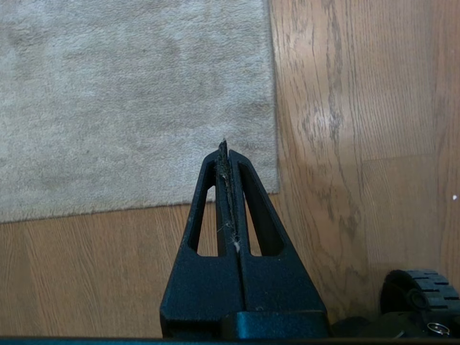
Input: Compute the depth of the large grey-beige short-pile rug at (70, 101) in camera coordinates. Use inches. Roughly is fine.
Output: roughly 22 inches
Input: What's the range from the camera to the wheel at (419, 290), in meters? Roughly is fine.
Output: roughly 0.47 meters
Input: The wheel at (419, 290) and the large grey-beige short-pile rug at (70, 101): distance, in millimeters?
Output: roughly 657 millimeters
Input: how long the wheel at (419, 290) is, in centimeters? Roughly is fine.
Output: roughly 12 centimeters
